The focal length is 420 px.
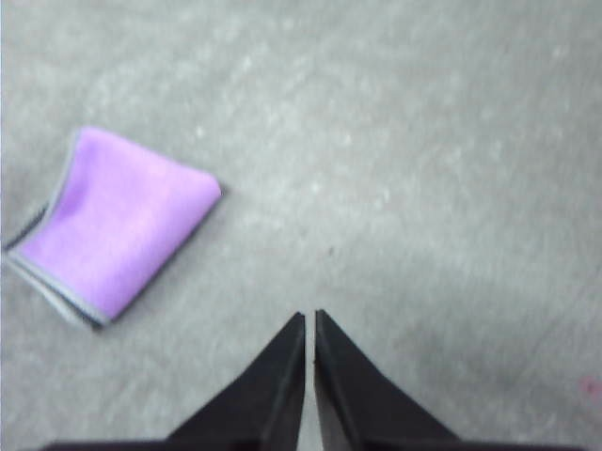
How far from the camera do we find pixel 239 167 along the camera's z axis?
0.340m

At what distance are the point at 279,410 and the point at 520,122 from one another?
0.311 meters

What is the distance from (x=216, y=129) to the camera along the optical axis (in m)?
0.370

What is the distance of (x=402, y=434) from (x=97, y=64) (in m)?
0.507

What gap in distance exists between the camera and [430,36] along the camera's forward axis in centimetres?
39.2

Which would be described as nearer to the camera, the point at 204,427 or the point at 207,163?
the point at 204,427

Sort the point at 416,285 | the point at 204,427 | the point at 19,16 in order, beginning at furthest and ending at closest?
the point at 19,16
the point at 416,285
the point at 204,427

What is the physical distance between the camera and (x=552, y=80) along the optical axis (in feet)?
1.102

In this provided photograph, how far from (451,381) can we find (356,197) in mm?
135

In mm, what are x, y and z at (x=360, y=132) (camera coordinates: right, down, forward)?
(41, -73, 340)

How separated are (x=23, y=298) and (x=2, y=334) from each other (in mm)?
27

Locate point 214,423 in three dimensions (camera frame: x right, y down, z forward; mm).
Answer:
(-16, 33, 71)

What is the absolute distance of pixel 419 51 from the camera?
0.384 metres

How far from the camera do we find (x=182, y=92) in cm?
40.8

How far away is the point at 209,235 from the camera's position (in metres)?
0.308

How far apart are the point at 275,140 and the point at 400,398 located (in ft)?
0.964

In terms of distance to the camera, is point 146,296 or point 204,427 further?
point 146,296

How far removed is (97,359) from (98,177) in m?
0.135

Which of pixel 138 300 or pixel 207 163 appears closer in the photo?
pixel 138 300

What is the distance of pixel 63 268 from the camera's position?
0.978ft

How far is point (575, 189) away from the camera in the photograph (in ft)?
0.915

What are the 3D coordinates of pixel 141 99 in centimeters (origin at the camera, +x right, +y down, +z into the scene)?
(-16.2, -12.1, 41.4)

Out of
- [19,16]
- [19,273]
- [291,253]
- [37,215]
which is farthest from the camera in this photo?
[19,16]
